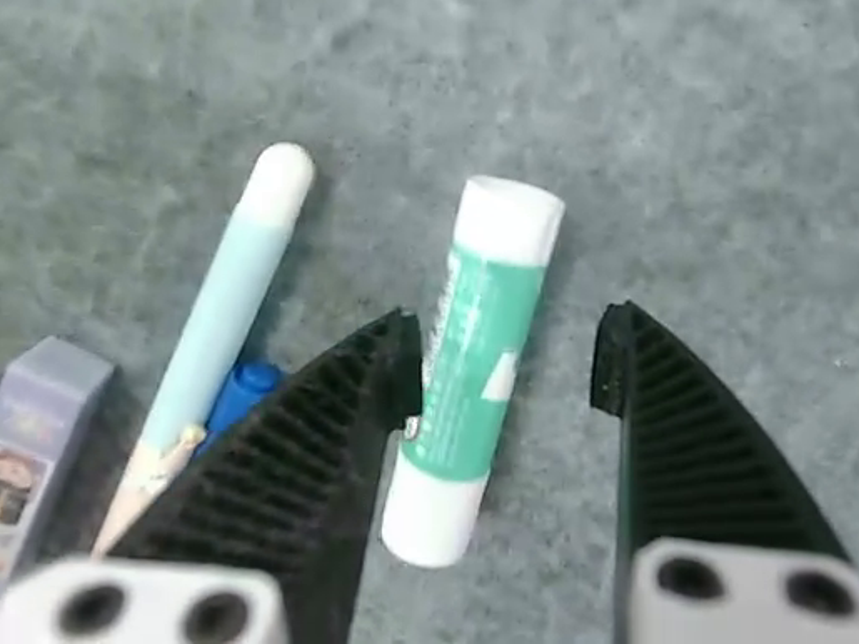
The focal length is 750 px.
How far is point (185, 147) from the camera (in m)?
0.150
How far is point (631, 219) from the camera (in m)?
0.155
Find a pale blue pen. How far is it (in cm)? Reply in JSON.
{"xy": [221, 311], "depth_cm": 15.0}
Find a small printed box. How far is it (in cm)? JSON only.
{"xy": [20, 451], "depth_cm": 15.2}
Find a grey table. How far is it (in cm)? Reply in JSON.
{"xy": [754, 44], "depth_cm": 14.6}
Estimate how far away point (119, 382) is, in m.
0.165
